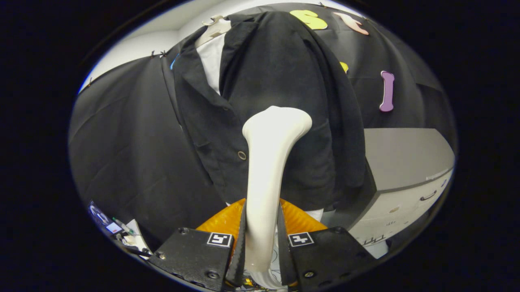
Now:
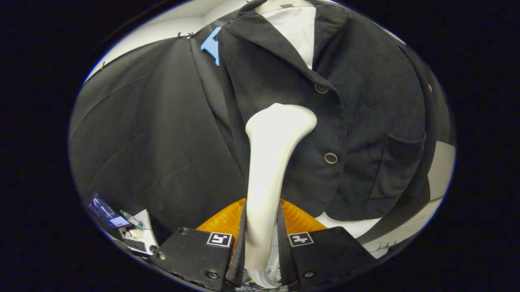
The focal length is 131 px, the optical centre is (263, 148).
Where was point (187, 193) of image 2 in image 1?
[167, 203]
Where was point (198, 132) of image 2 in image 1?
[171, 147]
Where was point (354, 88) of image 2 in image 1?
[243, 103]
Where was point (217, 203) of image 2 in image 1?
[196, 212]
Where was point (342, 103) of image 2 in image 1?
[236, 116]
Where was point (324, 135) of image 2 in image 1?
[231, 141]
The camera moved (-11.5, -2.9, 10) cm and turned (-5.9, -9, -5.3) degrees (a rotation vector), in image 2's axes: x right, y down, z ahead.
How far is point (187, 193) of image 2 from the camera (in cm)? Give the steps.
Match in image 1: (167, 203)
Lens distortion: too large to triangulate
Estimated depth ≈ 79.2 cm
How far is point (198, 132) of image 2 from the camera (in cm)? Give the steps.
Match in image 1: (171, 147)
Lens distortion: too large to triangulate
Estimated depth ≈ 79.4 cm
